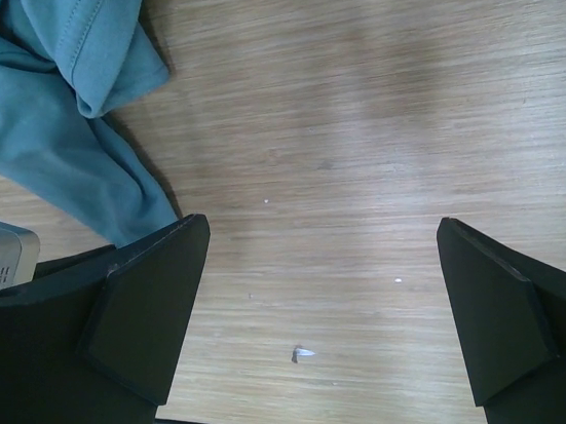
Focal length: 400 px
- In this picture, the shirt @ 69,126 is left of the gripper or right?
- left
- How far does the arm still need to advance before the fingertips are even with the shirt @ 69,126? In centimeters, please. A rough figure will do. Don't use digits.
- nine centimetres
